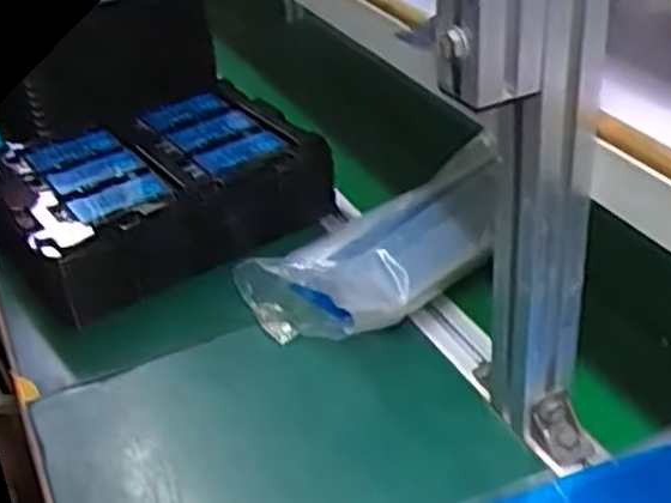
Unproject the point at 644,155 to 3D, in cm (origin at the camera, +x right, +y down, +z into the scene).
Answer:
(16.0, -5.0, 45.3)

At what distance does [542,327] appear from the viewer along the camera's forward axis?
0.546 metres

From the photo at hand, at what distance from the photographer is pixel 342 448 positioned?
2.018 ft

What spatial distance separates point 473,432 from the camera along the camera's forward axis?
60.4 centimetres

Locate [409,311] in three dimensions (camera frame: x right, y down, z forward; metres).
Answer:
(0.058, 0.048, 0.692)

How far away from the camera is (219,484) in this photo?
0.596 m

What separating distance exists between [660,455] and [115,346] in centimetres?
42.6

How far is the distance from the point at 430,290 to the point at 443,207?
94mm

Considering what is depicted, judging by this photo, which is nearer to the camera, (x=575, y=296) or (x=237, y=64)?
(x=575, y=296)

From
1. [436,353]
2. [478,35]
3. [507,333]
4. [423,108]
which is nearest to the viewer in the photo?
[478,35]

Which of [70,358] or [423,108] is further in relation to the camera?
[423,108]

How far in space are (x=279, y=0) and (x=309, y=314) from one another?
0.528 metres

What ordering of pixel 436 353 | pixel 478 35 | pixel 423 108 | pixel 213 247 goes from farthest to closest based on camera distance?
1. pixel 423 108
2. pixel 213 247
3. pixel 436 353
4. pixel 478 35

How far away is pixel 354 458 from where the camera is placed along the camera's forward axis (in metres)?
0.608

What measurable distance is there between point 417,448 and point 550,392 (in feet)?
0.328

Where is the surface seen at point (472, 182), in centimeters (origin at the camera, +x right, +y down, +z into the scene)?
(12.3, -6.2, 78.7)

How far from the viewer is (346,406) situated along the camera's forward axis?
64.0cm

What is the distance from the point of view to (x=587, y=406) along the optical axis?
0.609 metres

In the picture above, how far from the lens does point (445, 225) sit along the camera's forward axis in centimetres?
74.8

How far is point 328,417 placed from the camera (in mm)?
635

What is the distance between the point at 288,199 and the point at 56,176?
214 mm

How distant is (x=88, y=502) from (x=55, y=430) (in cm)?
7.8

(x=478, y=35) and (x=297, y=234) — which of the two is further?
(x=297, y=234)
